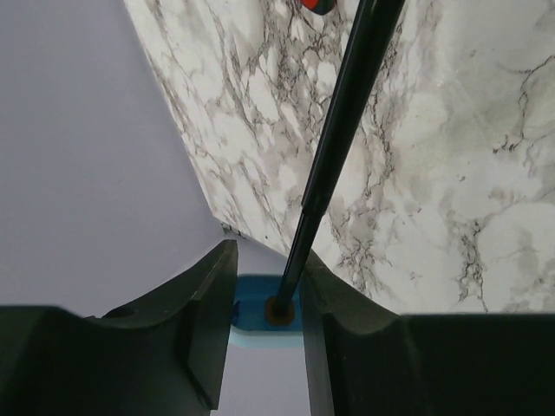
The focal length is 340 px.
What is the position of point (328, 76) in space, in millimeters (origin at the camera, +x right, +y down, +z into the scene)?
(42, -117, 292)

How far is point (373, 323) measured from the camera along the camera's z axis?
6.8cm

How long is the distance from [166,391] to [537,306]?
0.311 metres

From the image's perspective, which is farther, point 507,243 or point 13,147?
point 13,147

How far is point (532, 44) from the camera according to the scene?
183 millimetres

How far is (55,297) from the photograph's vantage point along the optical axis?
53.5 cm

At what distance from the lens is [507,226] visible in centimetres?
25.1

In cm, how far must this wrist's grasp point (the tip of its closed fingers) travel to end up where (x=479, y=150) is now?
18.0

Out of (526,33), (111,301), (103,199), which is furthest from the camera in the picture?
(111,301)

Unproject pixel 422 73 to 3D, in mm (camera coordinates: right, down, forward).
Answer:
(99, -96, 234)

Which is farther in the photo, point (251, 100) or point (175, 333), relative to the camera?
point (251, 100)

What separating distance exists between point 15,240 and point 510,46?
59.5 cm

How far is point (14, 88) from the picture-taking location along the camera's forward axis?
427mm

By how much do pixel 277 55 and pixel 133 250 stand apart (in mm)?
441

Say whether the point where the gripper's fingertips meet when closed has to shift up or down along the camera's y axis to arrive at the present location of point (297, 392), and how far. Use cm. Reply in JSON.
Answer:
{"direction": "down", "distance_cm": 21.0}

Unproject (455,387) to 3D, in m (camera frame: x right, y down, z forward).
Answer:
(0.016, 0.016, 0.030)

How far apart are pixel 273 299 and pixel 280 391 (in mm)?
349

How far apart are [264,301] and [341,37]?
216 mm

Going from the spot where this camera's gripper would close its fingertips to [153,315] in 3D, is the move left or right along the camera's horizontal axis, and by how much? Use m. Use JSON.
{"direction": "left", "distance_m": 0.020}

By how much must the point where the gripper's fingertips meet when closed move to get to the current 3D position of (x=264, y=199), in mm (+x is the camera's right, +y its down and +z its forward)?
(-17, -37, 348)

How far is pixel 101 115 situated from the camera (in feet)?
1.655

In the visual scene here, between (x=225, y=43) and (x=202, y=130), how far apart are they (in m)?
0.170

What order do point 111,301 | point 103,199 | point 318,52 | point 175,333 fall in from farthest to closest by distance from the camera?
point 111,301, point 103,199, point 318,52, point 175,333

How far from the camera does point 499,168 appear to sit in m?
0.232

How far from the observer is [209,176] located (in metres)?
0.593

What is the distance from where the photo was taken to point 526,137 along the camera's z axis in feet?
0.687

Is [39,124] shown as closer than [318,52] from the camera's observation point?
No
